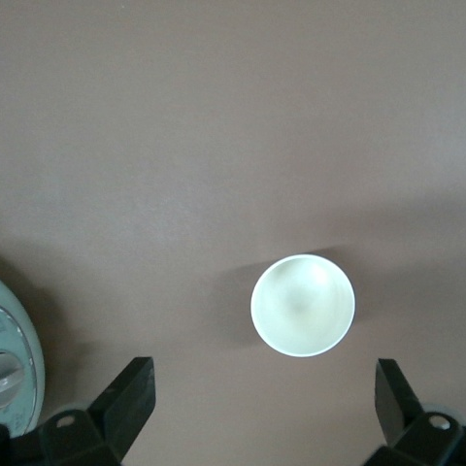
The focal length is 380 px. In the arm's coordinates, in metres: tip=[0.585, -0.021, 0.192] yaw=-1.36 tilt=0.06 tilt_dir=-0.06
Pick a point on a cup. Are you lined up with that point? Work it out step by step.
Cup: at (303, 295)
Spot straight below the gripper: (274, 297)
Error right in the picture ≈ 0.027 m
Error up in the picture ≈ 0.000 m
Picture right, in the arm's axes = (cos(yaw), sin(yaw)) = (cos(-1.36), sin(-1.36)) = (0.209, -0.978)
Picture up, in the arm's axes = (-sin(yaw), cos(yaw)) = (0.978, 0.209)
Move = error right × picture right + error up × picture up = 0.027 × (0.209, -0.978) + 0.000 × (0.978, 0.209) = (0.006, -0.026) m
New position = tip + move = (0.585, -0.021) + (0.006, -0.026) = (0.591, -0.047) m
Length of the move = √(0.006² + (-0.026)²) = 0.027 m
Lined up (within 0.02 m)? 0.027 ≥ 0.02, so no
